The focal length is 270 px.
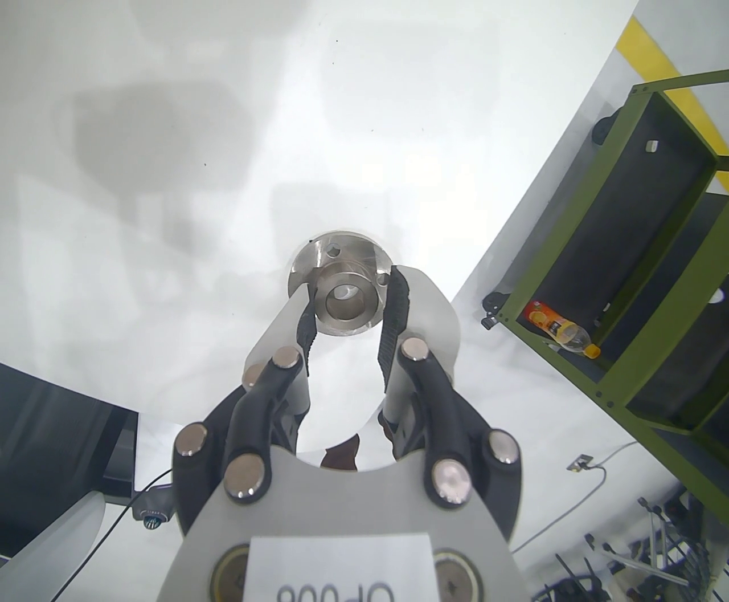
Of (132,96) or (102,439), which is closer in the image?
(132,96)

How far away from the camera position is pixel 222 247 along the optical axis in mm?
140

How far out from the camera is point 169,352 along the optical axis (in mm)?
158

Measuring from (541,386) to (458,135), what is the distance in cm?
119.8

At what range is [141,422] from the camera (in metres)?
0.502

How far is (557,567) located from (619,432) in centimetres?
121.8

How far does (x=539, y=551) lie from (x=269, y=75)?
238.3 centimetres

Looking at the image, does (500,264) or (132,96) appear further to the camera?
(500,264)

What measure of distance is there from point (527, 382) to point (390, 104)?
1.175 meters

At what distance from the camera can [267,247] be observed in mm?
143

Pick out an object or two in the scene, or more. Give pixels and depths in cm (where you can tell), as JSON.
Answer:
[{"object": "flange", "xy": [342, 284]}, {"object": "green metal cart", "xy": [643, 275], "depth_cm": 71.4}, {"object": "orange bottle", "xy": [561, 329], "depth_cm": 65.8}]

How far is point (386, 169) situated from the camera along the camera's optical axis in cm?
13.6

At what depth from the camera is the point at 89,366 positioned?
0.156 m

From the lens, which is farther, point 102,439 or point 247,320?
point 102,439

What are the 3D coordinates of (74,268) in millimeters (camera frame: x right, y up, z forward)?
(-148, 9, 134)

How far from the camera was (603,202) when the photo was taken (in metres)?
0.648

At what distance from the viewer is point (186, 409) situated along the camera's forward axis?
17.6cm

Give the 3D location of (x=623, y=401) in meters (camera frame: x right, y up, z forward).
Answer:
(0.461, -0.200, 0.438)
